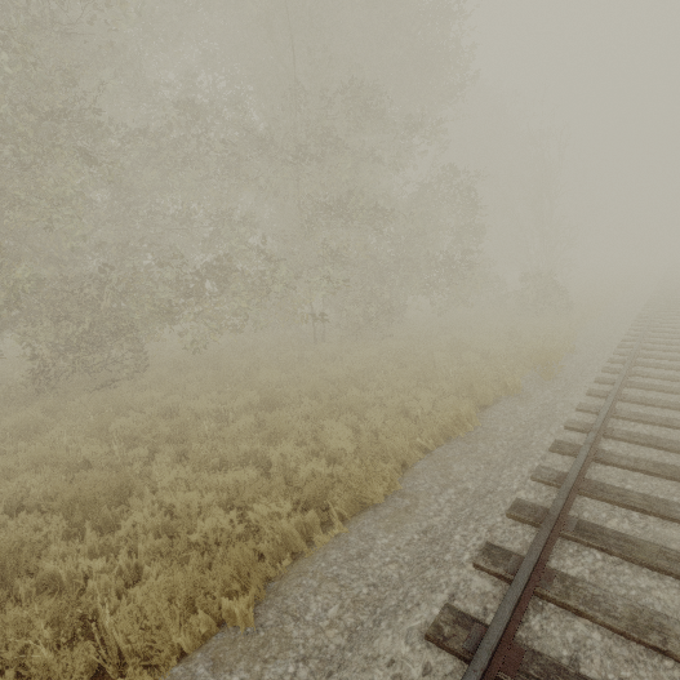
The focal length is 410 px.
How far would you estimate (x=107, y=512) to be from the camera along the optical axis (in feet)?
19.1

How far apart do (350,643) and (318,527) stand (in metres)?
2.08

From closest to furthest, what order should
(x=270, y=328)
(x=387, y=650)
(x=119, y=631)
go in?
1. (x=387, y=650)
2. (x=119, y=631)
3. (x=270, y=328)

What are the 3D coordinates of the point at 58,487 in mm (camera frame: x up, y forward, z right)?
(-2135, 5816, -4077)

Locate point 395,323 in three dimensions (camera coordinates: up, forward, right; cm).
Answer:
(73, 1870, 247)

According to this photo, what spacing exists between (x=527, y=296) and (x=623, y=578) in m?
18.4

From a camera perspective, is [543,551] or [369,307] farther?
[369,307]

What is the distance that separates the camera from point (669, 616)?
3489mm

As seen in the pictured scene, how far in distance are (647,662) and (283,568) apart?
3260 mm

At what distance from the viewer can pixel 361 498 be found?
559 cm

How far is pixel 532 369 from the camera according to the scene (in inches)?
460

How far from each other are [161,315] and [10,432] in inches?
184

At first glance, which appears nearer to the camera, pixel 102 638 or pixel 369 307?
pixel 102 638

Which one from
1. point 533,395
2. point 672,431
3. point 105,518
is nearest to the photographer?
point 105,518

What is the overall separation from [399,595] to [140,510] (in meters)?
4.02

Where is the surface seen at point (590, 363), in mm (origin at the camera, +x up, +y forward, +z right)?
(-625, 11133, 6577)

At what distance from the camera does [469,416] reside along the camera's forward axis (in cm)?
781

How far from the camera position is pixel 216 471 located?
7.36 meters

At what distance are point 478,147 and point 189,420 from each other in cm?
3343

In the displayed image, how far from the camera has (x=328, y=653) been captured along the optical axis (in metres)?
3.41

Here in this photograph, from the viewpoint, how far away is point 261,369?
1178 centimetres

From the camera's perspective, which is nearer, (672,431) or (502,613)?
(502,613)
